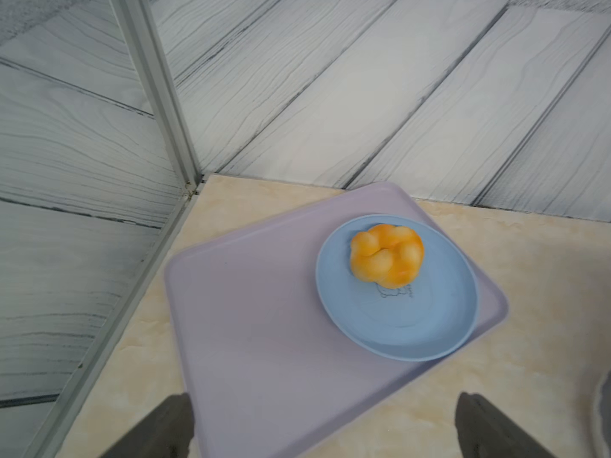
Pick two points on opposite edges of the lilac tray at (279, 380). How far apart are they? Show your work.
True size ≈ 26.3 cm
Opposite edges: (276, 216), (347, 423)
Size in pixels = √((347 - 276)² + (423 - 216)²) = 219 px
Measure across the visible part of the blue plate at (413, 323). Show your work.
True size ≈ 19.0 cm
Opposite edges: (316, 276), (477, 299)
Size in pixels = √((477 - 316)² + (299 - 276)²) = 163 px
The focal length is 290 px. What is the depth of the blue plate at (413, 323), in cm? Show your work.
Depth = focal length × true size / size in pixels = 290 × 19.0 / 163 = 33.8 cm
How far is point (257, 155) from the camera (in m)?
0.44
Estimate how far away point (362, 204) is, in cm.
45.6
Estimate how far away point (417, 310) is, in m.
0.34
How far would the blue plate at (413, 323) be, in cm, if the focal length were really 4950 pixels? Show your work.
Depth = focal length × true size / size in pixels = 4950 × 19.0 / 163 = 577.0 cm
